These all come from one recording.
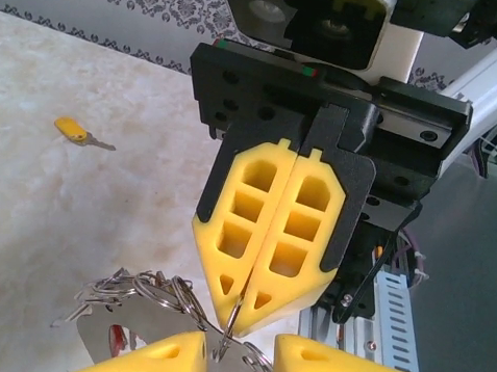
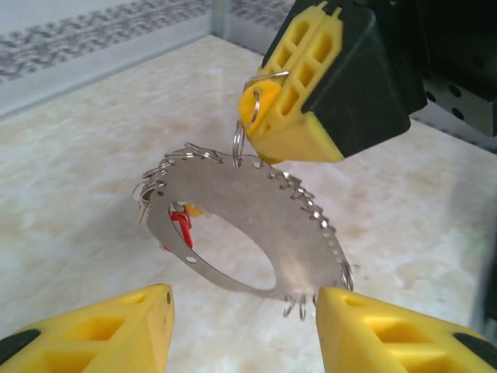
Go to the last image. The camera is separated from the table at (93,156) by 18.2 inches.
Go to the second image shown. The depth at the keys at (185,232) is 8.1 inches.
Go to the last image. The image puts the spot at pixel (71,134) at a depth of 19.3 inches.
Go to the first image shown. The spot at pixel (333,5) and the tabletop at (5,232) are 15.3 inches apart.
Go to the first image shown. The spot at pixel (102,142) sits 19.8 inches from the camera.
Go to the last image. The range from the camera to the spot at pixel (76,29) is 22.1 inches.
